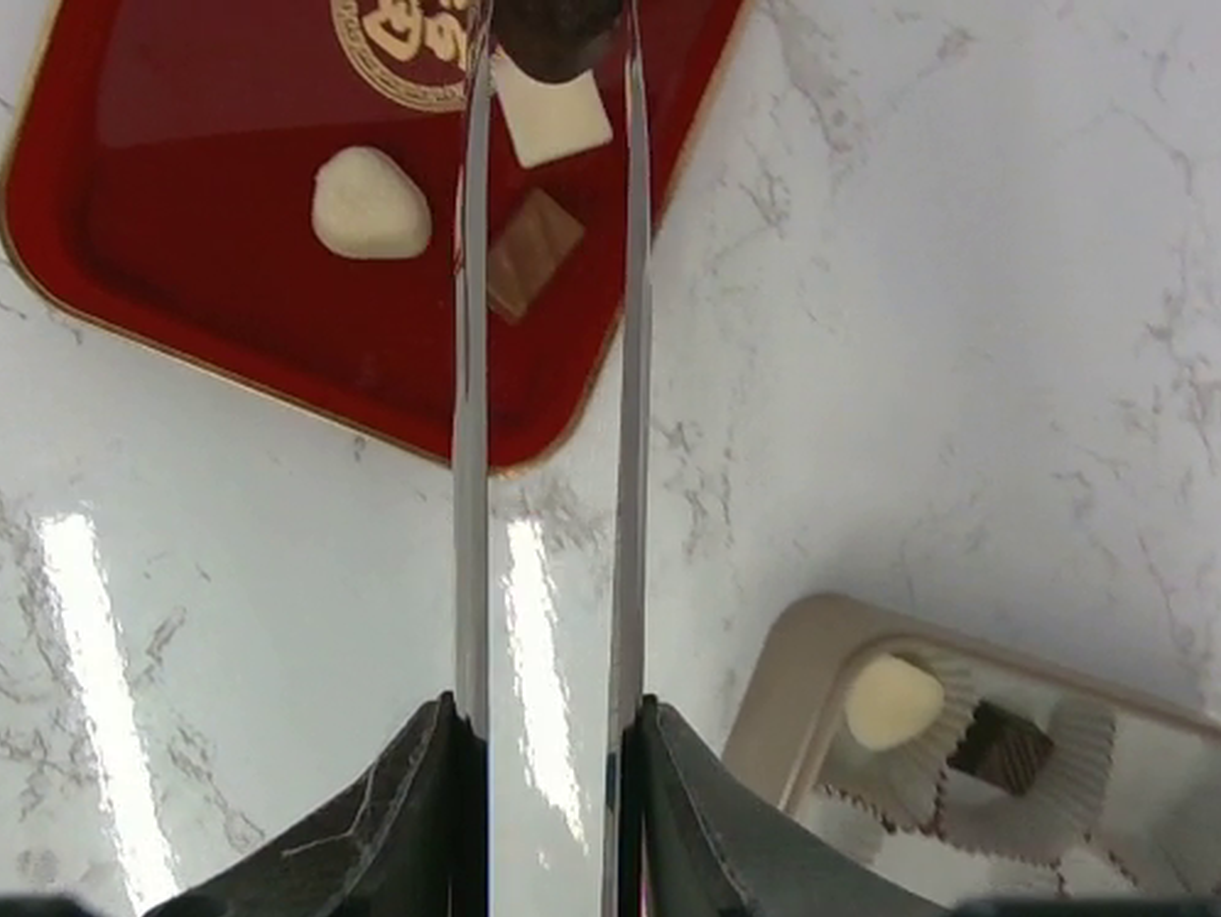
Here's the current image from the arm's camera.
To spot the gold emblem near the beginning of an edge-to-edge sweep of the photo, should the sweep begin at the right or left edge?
left
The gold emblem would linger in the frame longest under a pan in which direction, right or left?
left
